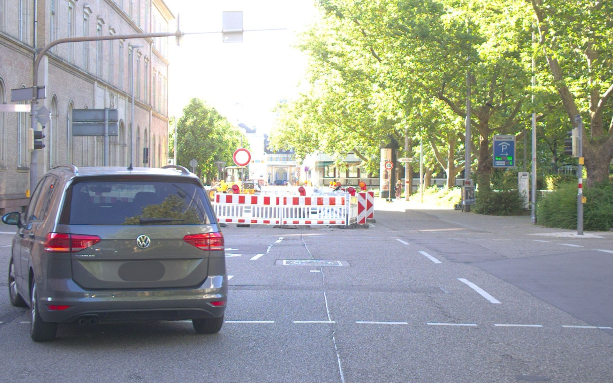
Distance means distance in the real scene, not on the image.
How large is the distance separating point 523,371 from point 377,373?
4.07 ft

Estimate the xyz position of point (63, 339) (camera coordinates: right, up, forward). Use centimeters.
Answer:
(-209, -131, 950)

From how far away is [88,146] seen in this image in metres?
45.7

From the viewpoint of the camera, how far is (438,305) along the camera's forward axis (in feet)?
43.1

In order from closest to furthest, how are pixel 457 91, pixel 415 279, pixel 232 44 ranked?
pixel 415 279 → pixel 232 44 → pixel 457 91

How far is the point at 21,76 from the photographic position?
35.9 m

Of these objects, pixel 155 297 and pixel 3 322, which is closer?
pixel 155 297

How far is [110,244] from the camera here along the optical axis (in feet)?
29.9

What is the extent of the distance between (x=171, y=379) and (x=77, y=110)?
36.3 meters

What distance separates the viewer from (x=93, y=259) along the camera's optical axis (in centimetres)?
910

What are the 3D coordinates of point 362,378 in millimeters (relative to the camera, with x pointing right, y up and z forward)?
(445, -1444, 8350)

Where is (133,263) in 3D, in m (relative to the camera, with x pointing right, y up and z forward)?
(-1.44, -0.64, 9.20)

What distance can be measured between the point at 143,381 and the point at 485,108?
4892 cm

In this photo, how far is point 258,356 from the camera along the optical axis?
9.34 m

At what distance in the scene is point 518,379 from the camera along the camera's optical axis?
8.45 meters

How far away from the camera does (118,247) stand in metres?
9.14

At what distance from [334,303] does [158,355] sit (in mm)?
3953

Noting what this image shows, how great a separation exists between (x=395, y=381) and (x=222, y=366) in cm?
144

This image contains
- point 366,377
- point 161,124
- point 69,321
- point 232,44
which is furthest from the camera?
point 161,124

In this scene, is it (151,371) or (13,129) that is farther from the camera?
(13,129)

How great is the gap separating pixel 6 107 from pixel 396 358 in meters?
23.2

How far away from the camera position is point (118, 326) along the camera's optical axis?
9.23 m

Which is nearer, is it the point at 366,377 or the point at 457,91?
the point at 366,377
